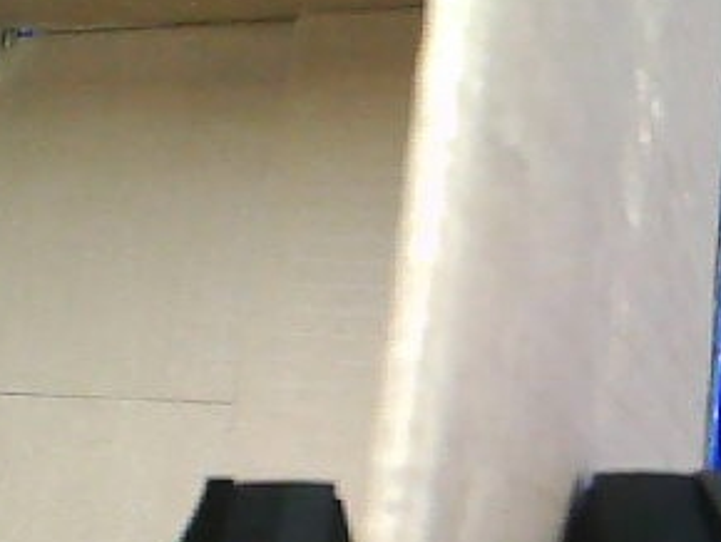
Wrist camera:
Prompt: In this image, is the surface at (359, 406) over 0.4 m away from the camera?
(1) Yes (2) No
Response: (2)

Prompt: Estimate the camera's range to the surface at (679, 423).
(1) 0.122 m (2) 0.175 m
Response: (2)

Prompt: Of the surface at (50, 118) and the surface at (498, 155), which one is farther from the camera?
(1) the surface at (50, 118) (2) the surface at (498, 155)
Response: (1)

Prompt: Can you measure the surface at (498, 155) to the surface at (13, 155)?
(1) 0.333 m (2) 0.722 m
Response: (1)

